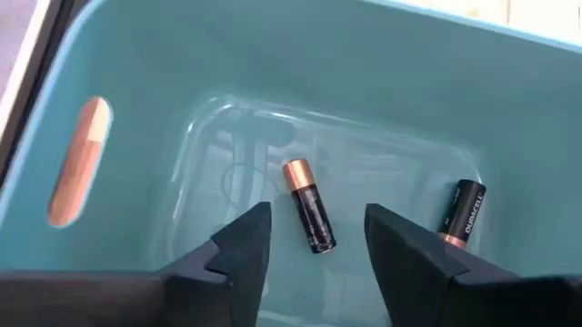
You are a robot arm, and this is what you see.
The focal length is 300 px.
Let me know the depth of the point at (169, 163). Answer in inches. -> 6.0
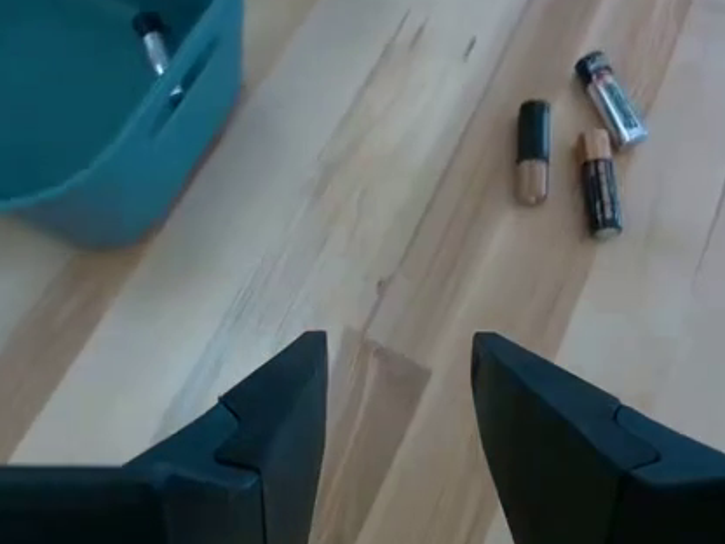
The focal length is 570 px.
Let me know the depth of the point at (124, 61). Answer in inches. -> 10.3
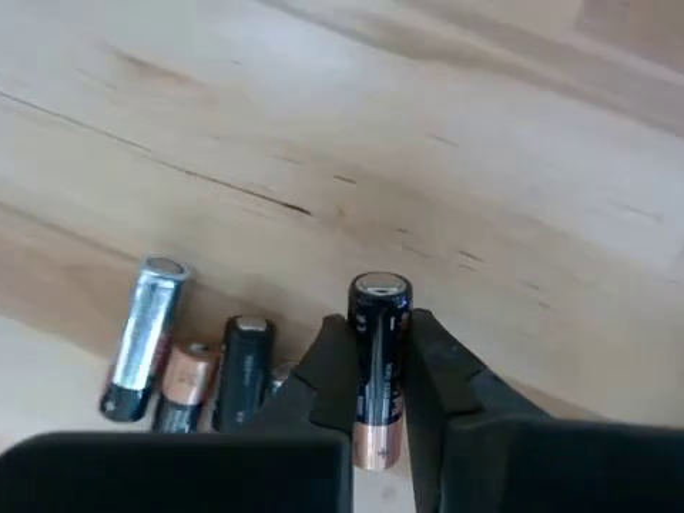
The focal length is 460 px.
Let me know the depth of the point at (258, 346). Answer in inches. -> 4.9
